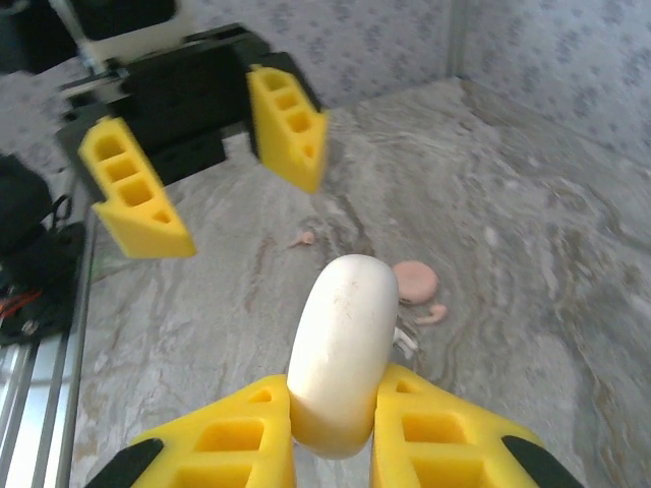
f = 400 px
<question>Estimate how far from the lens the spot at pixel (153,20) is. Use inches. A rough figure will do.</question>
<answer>7 inches</answer>
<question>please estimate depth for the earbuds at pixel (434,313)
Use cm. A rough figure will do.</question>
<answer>37 centimeters</answer>
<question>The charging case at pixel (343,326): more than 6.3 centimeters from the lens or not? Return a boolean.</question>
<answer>True</answer>
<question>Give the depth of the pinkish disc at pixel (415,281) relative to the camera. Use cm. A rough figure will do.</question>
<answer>39 centimeters</answer>
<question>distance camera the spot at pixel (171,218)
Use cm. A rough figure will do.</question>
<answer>16 centimeters</answer>
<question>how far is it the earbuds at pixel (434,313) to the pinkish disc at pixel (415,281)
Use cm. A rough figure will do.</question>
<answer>4 centimeters</answer>
